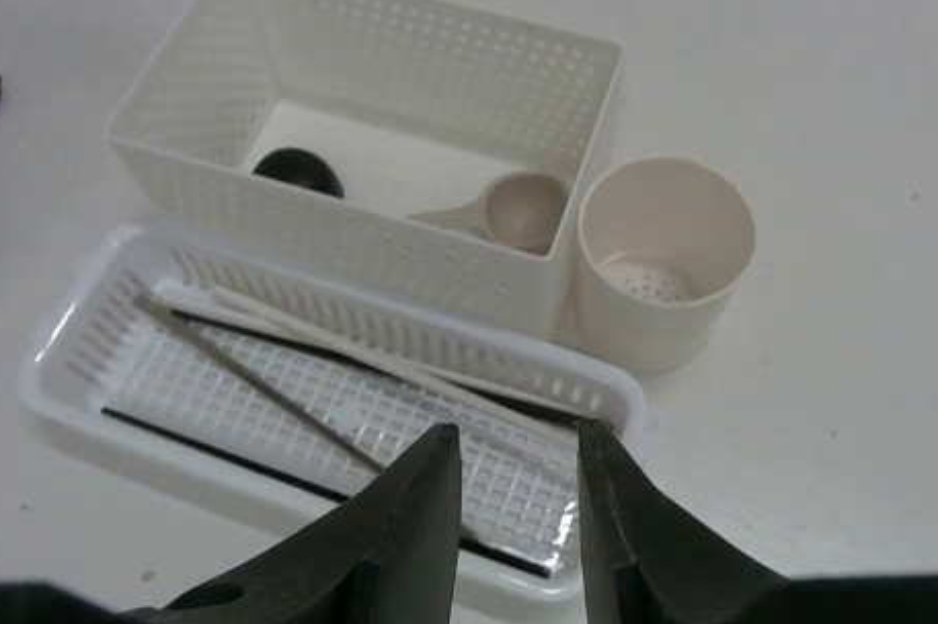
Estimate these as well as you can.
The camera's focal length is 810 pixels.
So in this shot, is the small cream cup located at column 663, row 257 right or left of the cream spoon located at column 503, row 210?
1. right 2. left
1.
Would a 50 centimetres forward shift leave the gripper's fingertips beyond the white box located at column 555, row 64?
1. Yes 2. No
1.
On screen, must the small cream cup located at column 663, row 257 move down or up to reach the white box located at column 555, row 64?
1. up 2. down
1.
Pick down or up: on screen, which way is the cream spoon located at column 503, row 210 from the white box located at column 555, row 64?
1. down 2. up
1.
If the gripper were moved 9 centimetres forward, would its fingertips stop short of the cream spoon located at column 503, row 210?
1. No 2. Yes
2.
